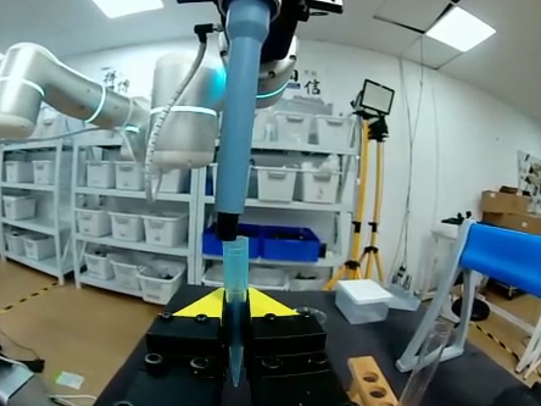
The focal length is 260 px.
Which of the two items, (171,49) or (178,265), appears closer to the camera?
(178,265)

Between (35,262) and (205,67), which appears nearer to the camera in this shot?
(205,67)

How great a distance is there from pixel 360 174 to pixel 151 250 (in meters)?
1.664

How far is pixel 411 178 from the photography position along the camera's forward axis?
2.440 metres

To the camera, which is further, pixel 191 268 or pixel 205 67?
pixel 191 268

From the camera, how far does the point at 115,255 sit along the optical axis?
2001 mm

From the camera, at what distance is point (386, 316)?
0.560 metres

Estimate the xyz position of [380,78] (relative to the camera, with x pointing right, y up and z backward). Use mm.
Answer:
(1233, 1315, -2373)

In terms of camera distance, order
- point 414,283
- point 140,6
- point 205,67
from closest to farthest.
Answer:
point 205,67, point 140,6, point 414,283

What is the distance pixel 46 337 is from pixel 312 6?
79.17 inches

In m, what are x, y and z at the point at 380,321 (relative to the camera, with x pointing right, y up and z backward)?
(0.275, -0.284, -0.538)

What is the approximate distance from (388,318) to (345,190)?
5.828 ft

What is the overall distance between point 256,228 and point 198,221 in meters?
0.621

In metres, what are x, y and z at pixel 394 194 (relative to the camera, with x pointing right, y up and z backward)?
(1.278, 0.080, -2.433)

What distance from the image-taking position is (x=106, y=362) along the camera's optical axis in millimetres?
1045

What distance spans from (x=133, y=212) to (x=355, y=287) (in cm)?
227.3

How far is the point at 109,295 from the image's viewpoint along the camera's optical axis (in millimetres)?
1833

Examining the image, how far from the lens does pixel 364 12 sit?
1.715 metres

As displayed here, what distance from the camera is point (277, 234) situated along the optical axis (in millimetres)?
2184

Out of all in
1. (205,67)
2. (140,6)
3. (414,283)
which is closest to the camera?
(205,67)

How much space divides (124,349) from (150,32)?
2888mm

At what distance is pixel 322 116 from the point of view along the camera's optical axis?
1.835 meters

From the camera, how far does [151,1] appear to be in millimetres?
1521
